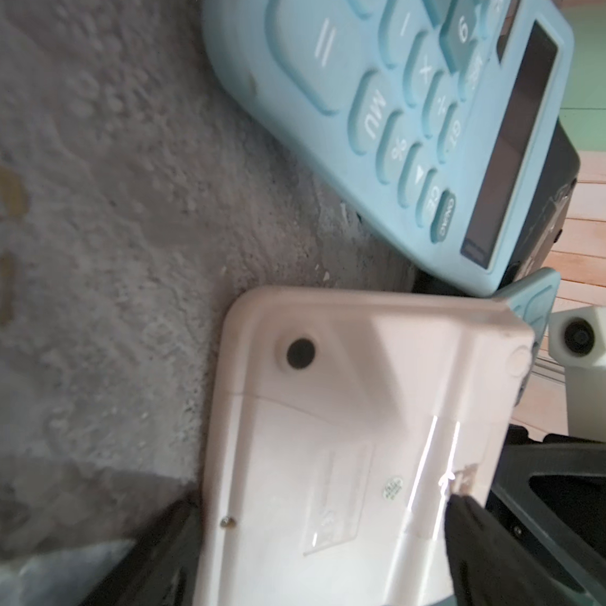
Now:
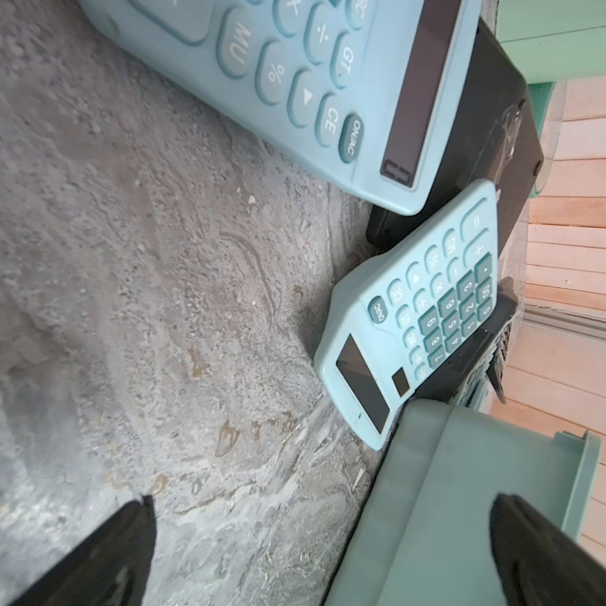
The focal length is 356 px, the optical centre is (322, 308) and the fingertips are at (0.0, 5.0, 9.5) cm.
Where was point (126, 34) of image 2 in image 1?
[263, 97]
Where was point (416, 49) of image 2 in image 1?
[505, 121]
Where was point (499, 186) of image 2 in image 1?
[535, 258]
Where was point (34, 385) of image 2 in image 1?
[68, 555]
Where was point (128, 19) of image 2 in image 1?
[270, 80]
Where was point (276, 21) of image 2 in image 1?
[405, 90]
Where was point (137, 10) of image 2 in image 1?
[282, 70]
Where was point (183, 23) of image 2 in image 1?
[327, 89]
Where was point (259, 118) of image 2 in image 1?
[371, 197]
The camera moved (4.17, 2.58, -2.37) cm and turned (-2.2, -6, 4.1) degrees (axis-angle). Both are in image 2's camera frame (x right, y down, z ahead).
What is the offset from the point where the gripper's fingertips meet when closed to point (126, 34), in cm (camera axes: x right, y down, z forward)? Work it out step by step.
In image 1: (263, 97)
Lens distortion: small
Corrected for the turn = (263, 97) rotated by (2.2, 6, -4.1) degrees = (284, 85)
Parallax in x = 284 - 126 = 158 px
Pixels from centre = 284 - 322 = -38 px
Depth = (focal length × move right - pixels from centre × move ahead) / parallax = (356 × 4.17 - (-38) × (-2.37)) / 158 = (1484.52 - 90.06) / 158 = 1394.46 / 158 = 8.8 cm
Right of the camera ≈ -4.8 cm
Down from the camera ≈ -6.4 cm
Offset = (right, down, depth) - fingertips = (-4.8, -6.4, 8.8) - (0.0, 5.0, 9.5) = (-4.8, -11.4, -0.7) cm
Between the fingers? no
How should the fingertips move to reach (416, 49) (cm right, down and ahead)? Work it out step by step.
In image 1: (505, 121)
Lens distortion: small
Corrected for the turn = (505, 121) rotated by (2.2, 6, -4.1) degrees = (544, 76)
Parallax in x = 544 - 416 = 128 px
Pixels from centre = 544 - 322 = 222 px
Depth = (focal length × move right - pixels from centre × move ahead) / parallax = (356 × 4.17 - 222 × (-2.37)) / 128 = (1484.52 - (-526.14)) / 128 = 2010.66 / 128 = 15.7 cm
Right of the camera ≈ 4.2 cm
Down from the camera ≈ -10.7 cm
Offset = (right, down, depth) - fingertips = (4.2, -10.7, 15.7) - (0.0, 5.0, 9.5) = (4.2, -15.7, 6.2) cm
Between the fingers? no
